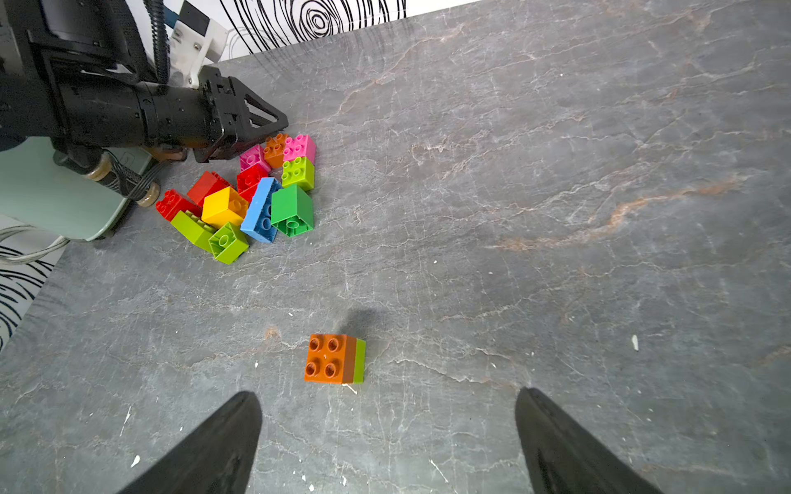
Estimate the left/right move needed to align the gripper with the orange brick at pixel (331, 348). Measure in millimeters. Return JSON. Positive means right. -> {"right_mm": -43}
Measure the sideways offset of the yellow brick at pixel (223, 204) from the jaws. Measure in millimeters. Return JSON. Count right as positive. -> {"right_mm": -194}
From where this photo was taken, how far away is the yellow brick at pixel (223, 204)? Measure in millimeters. Return JSON. -> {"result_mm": 323}
What's the depth to the orange brick at pixel (331, 348)? Measure in millimeters. Return JSON. -> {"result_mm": 206}
